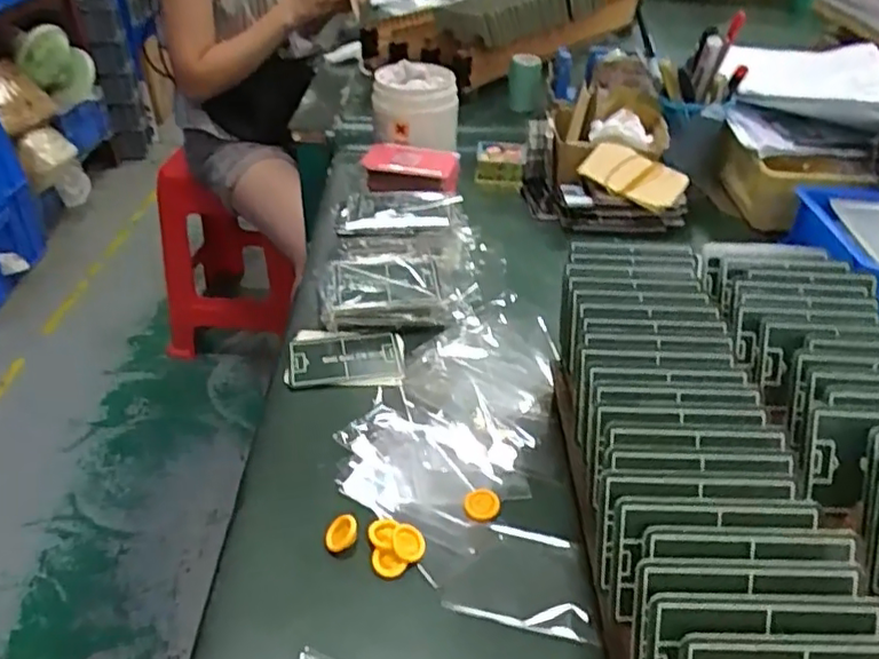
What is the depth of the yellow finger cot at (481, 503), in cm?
39.1
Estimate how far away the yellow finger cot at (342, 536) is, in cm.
36.7
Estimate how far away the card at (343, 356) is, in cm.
49.9
